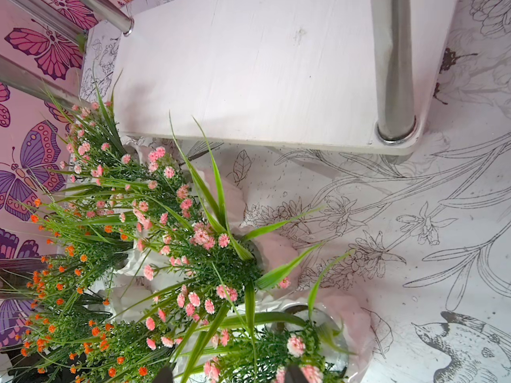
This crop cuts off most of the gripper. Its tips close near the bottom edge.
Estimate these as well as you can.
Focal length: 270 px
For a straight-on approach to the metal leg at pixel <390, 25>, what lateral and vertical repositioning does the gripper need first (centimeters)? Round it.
8 centimeters to the right, then 11 centimeters up
